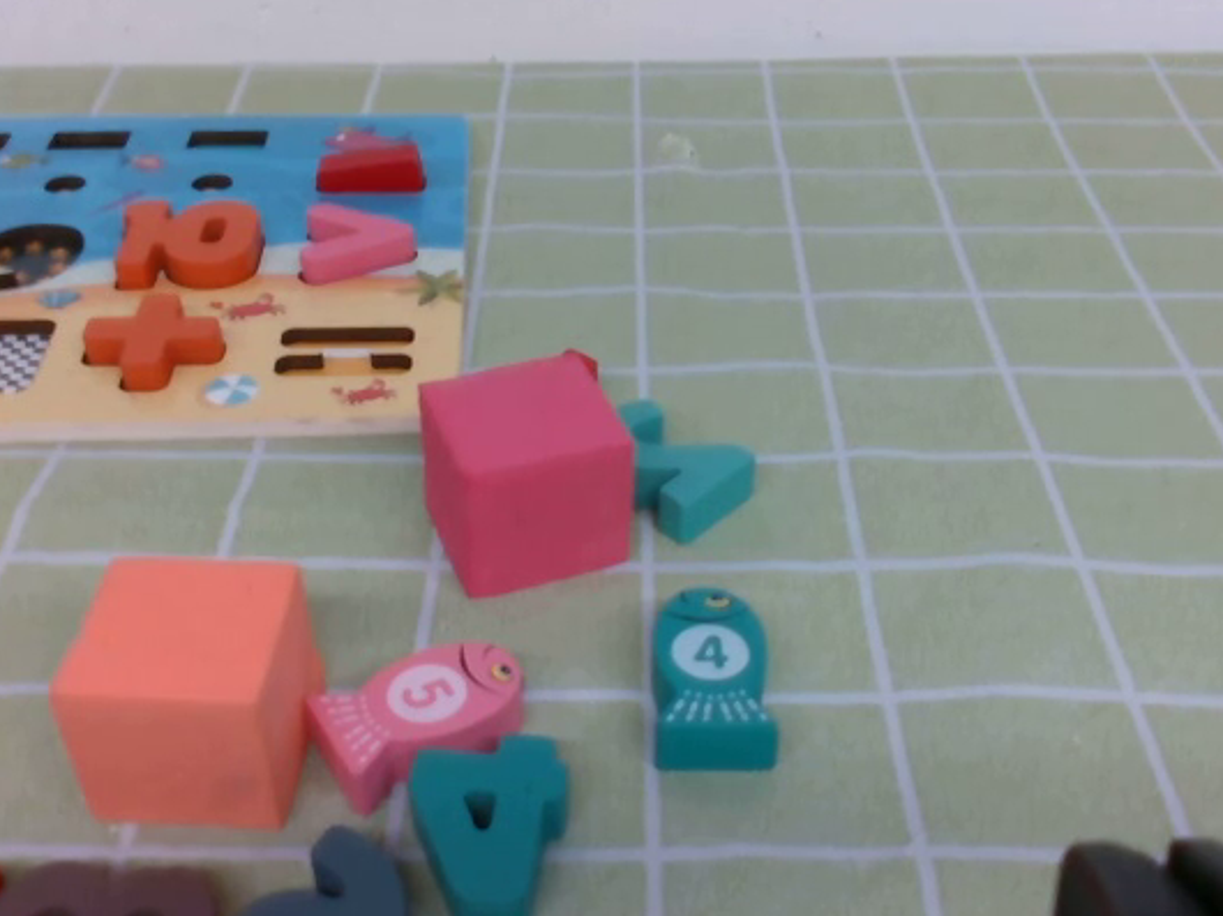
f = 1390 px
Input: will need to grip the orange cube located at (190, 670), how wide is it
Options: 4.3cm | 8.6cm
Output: 4.3cm
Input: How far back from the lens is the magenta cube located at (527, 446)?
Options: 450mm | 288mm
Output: 288mm
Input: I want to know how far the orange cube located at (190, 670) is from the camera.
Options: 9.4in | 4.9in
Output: 9.4in
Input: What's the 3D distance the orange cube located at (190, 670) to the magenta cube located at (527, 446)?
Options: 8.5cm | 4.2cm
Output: 8.5cm
